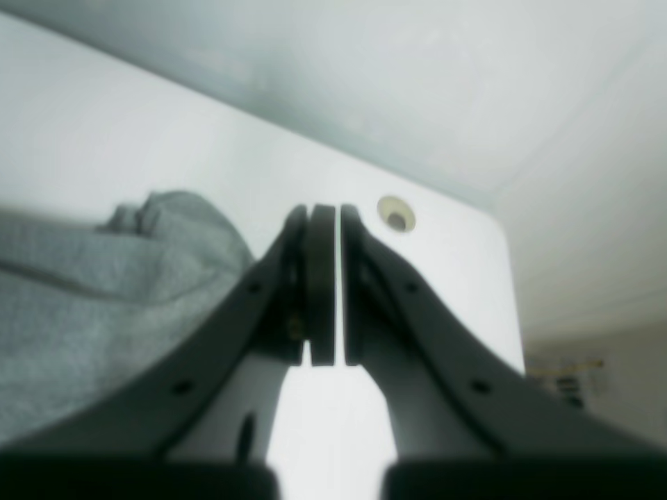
Judge whether the point at (x=543, y=178) lies more than 300 mm away from the camera. (Y/N)
Y
What is the distance between the camera and the point at (x=294, y=164) in mm?
550 mm
Need to know the nearer one: the point at (x=535, y=36) or the point at (x=54, y=207).
the point at (x=54, y=207)
From the camera's point of view, which is nearer: the point at (x=567, y=120) or the point at (x=76, y=99)?
the point at (x=76, y=99)
how far apart the point at (x=54, y=207) and the point at (x=535, y=36)
[mm]
595 mm
The point at (x=69, y=223) is less than 550 mm from camera, true? (Y/N)
Y
Estimate the true distance between the point at (x=76, y=99) and the point at (x=567, y=120). [mm]
682 mm
How far apart, point to point, are the point at (x=294, y=164) and the point at (x=543, y=178) in mm?
460 mm
